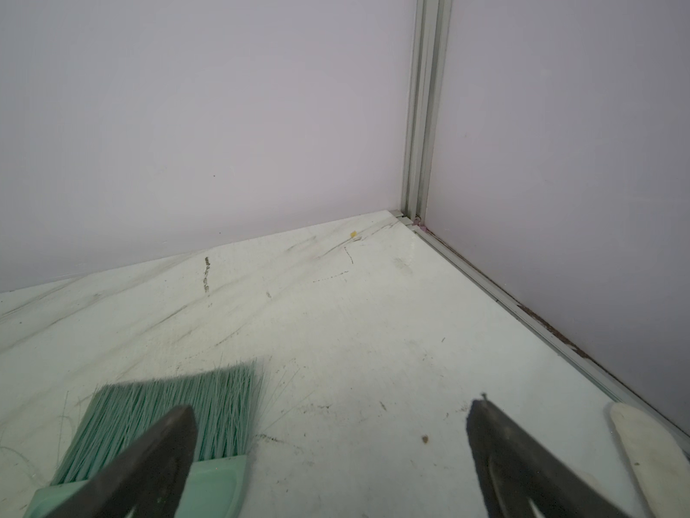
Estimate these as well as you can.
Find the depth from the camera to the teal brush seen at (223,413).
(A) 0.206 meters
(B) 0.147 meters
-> (A)
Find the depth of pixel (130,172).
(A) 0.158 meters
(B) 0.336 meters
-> (B)
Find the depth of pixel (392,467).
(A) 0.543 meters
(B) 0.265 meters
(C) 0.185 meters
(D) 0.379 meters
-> (C)
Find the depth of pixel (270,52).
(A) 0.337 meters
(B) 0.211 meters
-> (A)
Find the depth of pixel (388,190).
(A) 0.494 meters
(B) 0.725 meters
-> (A)
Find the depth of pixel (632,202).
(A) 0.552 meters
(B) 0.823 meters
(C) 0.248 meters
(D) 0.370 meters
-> (C)
